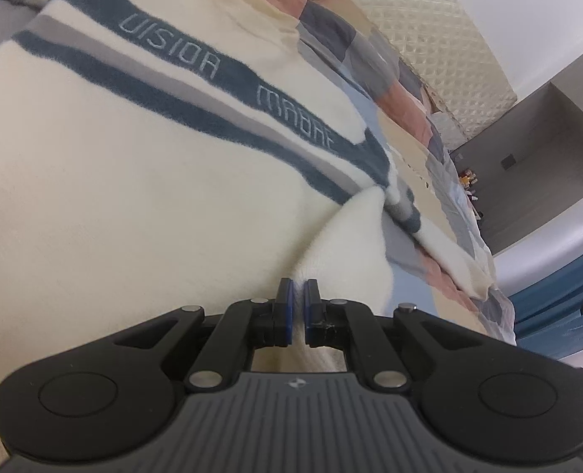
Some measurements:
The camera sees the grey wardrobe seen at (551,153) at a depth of 1.22 m.
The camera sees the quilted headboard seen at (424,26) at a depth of 0.91 m.
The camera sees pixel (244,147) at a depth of 0.26 m.
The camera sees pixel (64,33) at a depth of 0.17 m.
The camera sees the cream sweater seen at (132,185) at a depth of 0.19 m.
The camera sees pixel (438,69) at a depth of 1.04 m.
